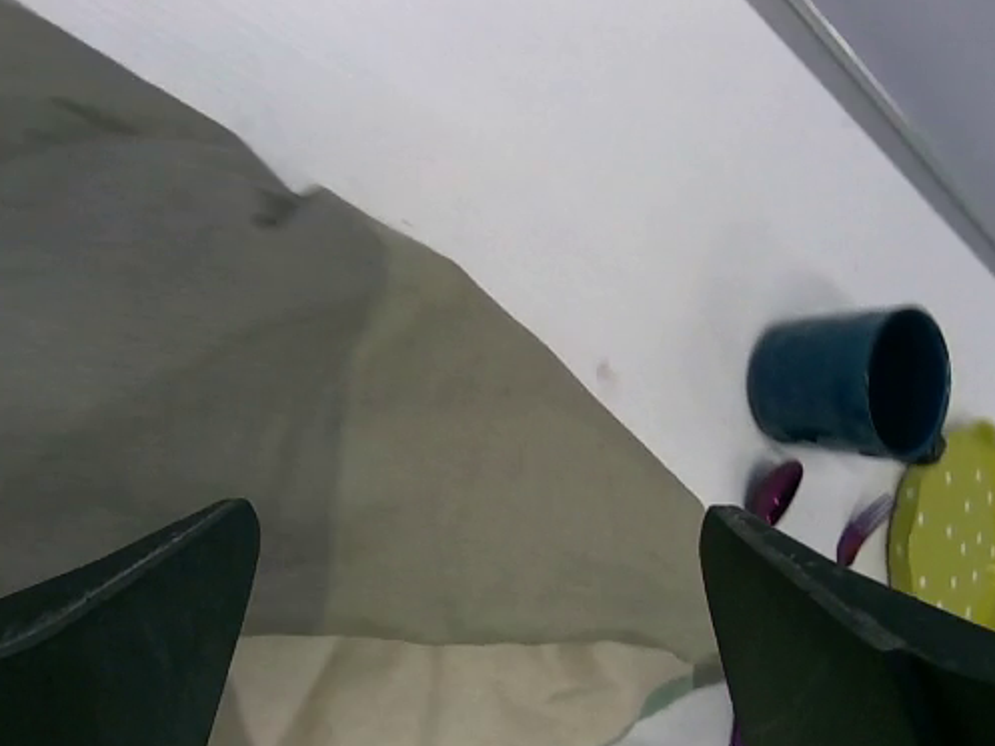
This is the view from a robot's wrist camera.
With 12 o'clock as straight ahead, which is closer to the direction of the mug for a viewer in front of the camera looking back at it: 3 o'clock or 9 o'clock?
9 o'clock.
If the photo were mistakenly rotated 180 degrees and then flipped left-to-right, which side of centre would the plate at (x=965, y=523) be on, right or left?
Right.
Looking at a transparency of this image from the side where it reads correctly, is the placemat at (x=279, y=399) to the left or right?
Left.
